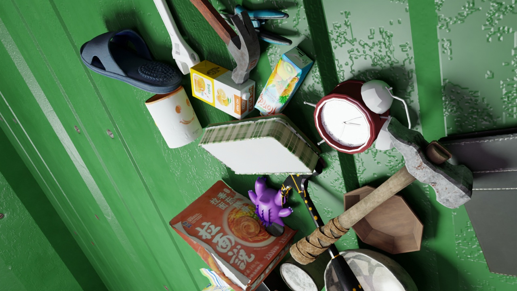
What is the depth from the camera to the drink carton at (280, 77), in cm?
56.3
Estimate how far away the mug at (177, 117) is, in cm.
76.2
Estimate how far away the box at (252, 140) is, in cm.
64.3
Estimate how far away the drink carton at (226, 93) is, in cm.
65.1
